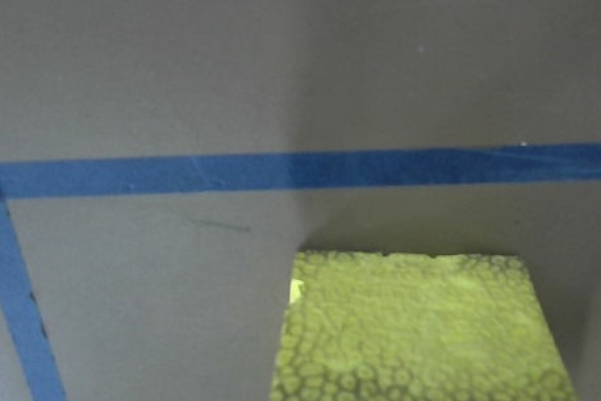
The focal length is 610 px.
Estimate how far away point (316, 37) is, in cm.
13.6
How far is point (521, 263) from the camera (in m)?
0.160
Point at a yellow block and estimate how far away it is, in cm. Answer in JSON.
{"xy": [421, 364], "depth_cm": 12.0}
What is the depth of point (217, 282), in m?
0.165
